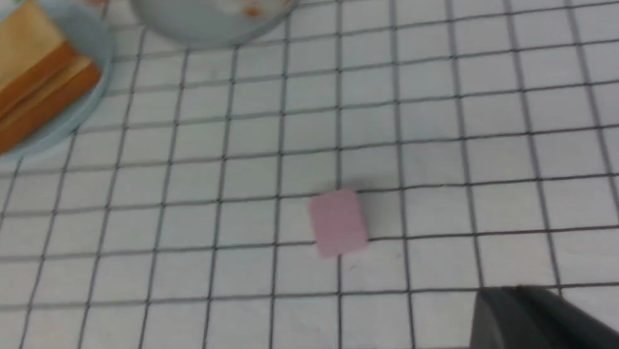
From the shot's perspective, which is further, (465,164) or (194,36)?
(194,36)

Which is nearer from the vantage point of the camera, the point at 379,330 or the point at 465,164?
the point at 379,330

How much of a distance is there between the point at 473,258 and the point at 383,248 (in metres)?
0.06

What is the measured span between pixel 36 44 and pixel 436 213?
1.195ft

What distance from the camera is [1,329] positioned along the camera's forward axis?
0.43 m

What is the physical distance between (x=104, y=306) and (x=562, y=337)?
0.40 metres

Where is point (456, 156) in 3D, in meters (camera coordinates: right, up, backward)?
(0.113, 0.014, -0.446)

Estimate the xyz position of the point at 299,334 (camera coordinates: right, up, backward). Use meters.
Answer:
(-0.007, -0.110, -0.394)

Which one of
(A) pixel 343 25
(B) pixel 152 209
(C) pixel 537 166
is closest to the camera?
(C) pixel 537 166

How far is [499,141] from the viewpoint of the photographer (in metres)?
0.45

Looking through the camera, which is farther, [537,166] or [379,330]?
[537,166]

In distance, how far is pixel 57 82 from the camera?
0.50m

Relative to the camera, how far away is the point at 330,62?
1.683ft

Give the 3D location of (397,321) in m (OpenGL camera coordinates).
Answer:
(0.059, -0.099, -0.388)

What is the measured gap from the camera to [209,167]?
47.8 centimetres

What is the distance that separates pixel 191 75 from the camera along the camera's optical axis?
53.2 cm

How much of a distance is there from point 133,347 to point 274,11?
0.32 metres

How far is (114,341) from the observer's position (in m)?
0.41

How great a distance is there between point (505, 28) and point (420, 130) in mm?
122

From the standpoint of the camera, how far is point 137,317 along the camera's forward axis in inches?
16.55

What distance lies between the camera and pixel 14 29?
0.52m

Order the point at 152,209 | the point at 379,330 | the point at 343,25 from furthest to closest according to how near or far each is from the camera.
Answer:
the point at 343,25 → the point at 152,209 → the point at 379,330

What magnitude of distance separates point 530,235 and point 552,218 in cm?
2.1
